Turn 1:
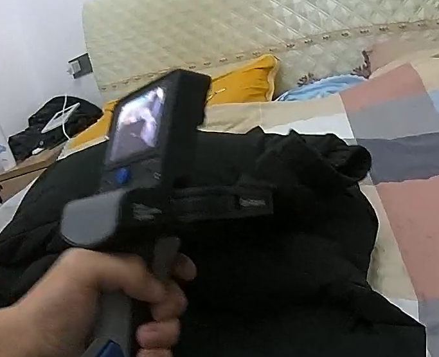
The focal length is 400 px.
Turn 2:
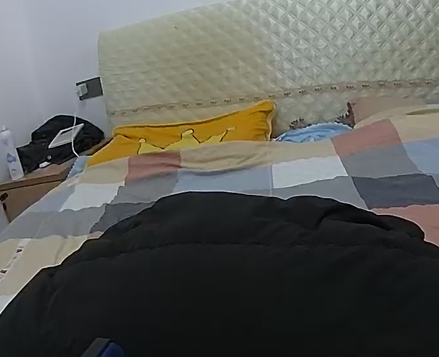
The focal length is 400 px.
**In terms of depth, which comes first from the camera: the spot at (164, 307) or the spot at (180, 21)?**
the spot at (164, 307)

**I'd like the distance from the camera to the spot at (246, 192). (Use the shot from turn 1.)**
0.25 m

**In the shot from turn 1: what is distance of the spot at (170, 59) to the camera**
1.30 m

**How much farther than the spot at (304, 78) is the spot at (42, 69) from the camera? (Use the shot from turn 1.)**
0.52 m

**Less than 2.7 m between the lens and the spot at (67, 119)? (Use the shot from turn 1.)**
yep

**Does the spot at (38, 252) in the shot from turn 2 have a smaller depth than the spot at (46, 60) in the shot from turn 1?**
yep

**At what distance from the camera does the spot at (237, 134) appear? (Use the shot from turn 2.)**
1.23 m

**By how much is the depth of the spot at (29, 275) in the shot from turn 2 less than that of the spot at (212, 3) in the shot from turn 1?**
0.40 m

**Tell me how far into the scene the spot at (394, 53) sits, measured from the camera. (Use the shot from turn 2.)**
1.23 m

